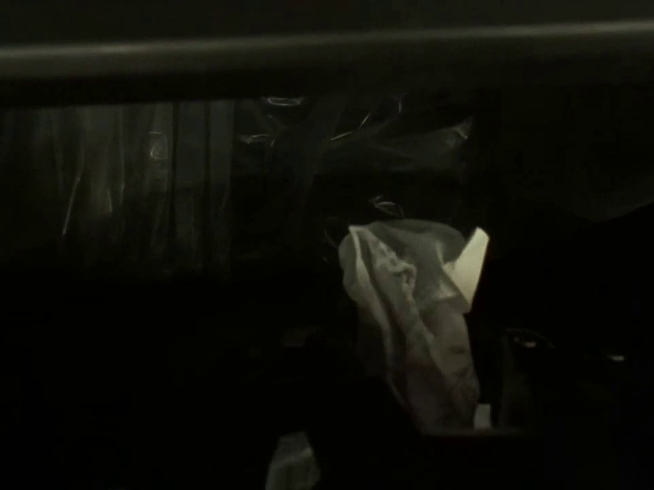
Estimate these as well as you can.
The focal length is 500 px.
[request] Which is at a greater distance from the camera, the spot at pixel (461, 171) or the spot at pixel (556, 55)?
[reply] The spot at pixel (461, 171)
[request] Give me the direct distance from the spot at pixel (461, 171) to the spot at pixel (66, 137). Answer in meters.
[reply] 0.337 metres
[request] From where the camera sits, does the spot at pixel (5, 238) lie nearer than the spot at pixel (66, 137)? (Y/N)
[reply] Y
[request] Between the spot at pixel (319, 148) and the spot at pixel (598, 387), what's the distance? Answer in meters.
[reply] 0.394 metres
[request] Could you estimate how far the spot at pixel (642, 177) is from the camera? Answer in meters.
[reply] 0.278 metres
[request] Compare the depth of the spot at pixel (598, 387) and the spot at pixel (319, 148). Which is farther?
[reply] The spot at pixel (319, 148)
